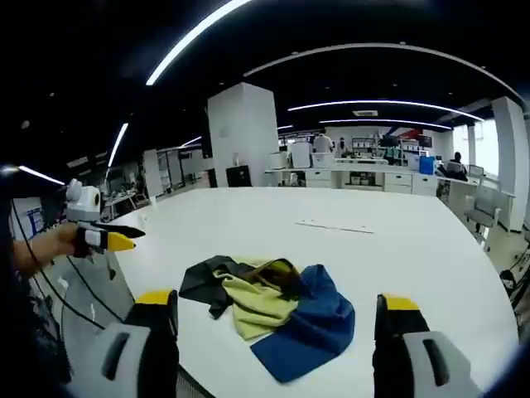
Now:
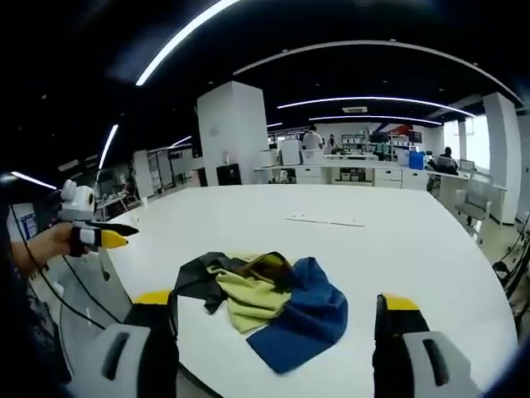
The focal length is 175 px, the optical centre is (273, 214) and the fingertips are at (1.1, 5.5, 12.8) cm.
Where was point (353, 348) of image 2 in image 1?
[358, 359]
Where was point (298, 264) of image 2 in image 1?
[306, 271]
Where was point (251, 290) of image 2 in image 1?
[257, 296]
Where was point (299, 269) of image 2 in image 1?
[306, 277]
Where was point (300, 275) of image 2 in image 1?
[307, 283]
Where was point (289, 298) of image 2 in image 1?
[296, 307]
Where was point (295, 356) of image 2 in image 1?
[299, 366]
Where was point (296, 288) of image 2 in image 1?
[304, 296]
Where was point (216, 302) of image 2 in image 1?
[221, 307]
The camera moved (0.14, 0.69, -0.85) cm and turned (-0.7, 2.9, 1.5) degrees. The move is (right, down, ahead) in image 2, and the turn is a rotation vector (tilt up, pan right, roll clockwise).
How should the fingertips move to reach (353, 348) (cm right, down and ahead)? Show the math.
In image 1: (358, 359)
Lens distortion: too large to triangulate
Depth ≈ 17.9 cm
Right of the camera ≈ 11.5 cm
Down from the camera ≈ 19.5 cm
Offset = (right, down, depth) - fingertips = (11.5, 19.5, 17.9) - (1.1, 5.5, 12.8) = (10.4, 14.0, 5.1) cm
Would closing now pinch that exact spot? no
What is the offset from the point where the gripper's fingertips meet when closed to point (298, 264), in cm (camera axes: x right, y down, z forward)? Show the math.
In image 1: (306, 271)
Lens distortion: small
Corrected for the turn = (306, 271) rotated by (0.7, -2.9, -1.5) degrees = (298, 267)
Shift in y = 267 - 264 = 3 px, too small to triangulate
Depth ≈ 35.0 cm
Right of the camera ≈ 5.1 cm
Down from the camera ≈ 10.3 cm
Offset = (right, down, depth) - fingertips = (5.1, 10.3, 35.0) - (1.1, 5.5, 12.8) = (4.0, 4.8, 22.2) cm
Would closing now pinch that exact spot? no
